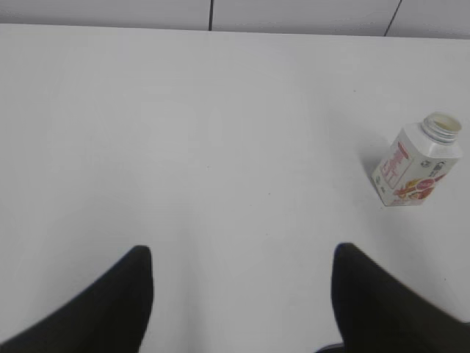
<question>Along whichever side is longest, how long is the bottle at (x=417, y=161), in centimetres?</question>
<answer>about 12.9 centimetres</answer>
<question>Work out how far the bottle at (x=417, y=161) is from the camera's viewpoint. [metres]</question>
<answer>about 0.408 metres</answer>
